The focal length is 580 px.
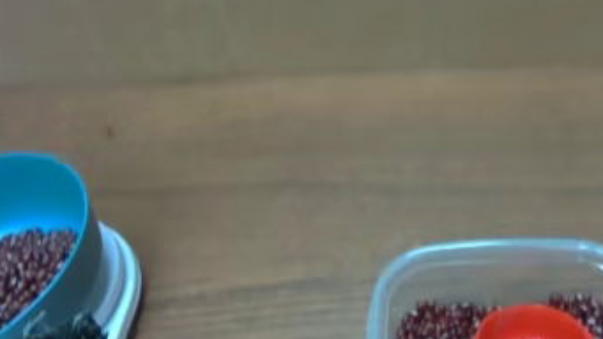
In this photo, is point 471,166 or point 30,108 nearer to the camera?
point 471,166

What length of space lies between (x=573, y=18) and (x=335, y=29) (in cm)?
23.3

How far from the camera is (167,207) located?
0.53m

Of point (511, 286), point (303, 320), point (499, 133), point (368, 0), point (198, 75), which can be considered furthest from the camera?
point (198, 75)

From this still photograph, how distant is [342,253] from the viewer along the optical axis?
45.2 centimetres

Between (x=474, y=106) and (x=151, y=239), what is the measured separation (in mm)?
314

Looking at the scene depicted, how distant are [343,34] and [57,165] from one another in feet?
0.95

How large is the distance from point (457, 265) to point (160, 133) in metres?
0.36

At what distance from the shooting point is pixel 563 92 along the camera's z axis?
0.52 meters

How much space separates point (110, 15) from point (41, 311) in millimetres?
352

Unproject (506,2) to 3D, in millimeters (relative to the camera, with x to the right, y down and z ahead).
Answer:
(193, -158, 513)

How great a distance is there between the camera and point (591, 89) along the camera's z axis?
0.52 metres

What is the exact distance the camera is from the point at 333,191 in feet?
1.63

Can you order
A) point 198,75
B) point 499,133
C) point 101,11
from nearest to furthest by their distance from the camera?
1. point 499,133
2. point 101,11
3. point 198,75

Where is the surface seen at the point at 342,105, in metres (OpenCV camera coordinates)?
(0.042, -0.065, 0.573)

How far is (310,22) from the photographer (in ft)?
1.87

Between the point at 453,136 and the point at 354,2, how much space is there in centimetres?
16.1

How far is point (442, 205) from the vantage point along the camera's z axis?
46.3 centimetres

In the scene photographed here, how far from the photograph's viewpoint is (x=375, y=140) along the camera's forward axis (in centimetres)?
52.9

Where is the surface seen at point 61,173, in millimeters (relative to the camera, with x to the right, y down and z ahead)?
(-166, 2, 432)

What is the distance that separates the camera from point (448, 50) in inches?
22.20

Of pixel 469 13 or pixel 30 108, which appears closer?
pixel 469 13

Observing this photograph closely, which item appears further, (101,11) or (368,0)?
(101,11)
